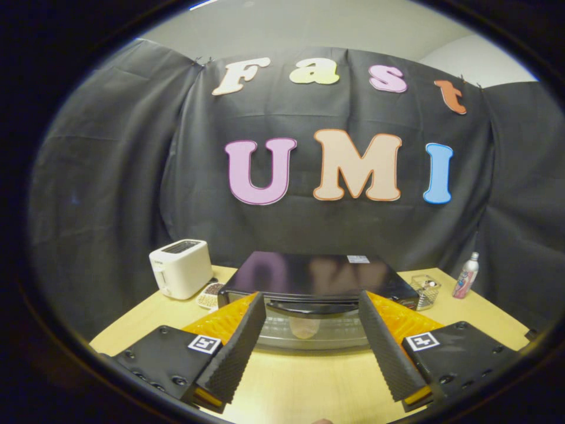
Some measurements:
Find which of the bottle at pixel x=466, y=276 and the surface at x=396, y=314 lies farther from the camera. -> bottle at pixel x=466, y=276
Depth of the white toaster at pixel x=182, y=268 from the viewer in cm? -> 47.6
What's the distance to the black toaster oven at pixel x=316, y=282 from the camera position in cm? -> 30.7
What distance is the surface at x=236, y=165 from the camera at in cm? -> 75.2
What's the camera depth reading for the surface at x=203, y=209 in cm? -> 79.7
Give the 3D distance separating the white toaster at pixel x=182, y=268 and the surface at x=278, y=189. Use cm. -> 46.4
